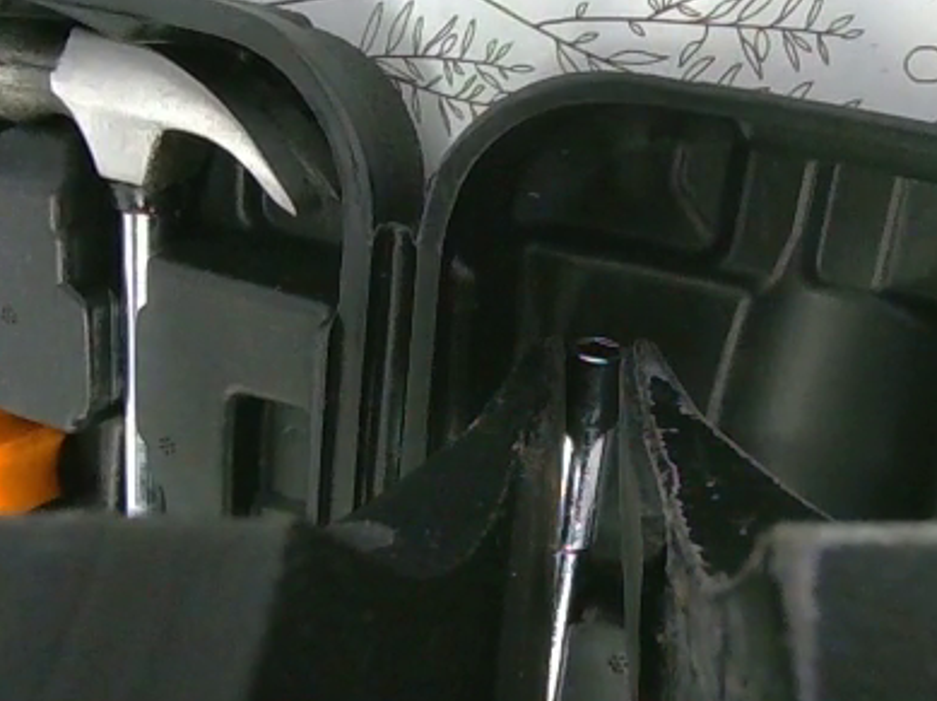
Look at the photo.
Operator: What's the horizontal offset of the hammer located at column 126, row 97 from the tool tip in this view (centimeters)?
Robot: Looks like 7.5 cm to the left.
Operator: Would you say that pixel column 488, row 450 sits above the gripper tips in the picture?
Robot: No.
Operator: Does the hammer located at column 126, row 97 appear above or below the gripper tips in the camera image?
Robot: In the camera image, the hammer located at column 126, row 97 is above the gripper tips.
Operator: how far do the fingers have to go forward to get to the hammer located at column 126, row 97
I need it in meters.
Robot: 0.033 m ahead.
